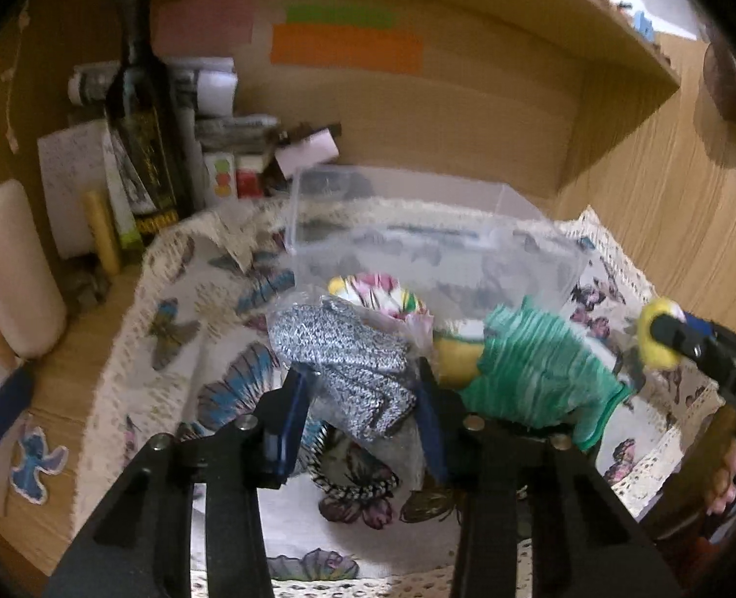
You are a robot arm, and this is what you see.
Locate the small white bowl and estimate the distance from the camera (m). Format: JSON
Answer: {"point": null, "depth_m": null}
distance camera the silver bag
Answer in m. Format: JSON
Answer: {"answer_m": 0.098}
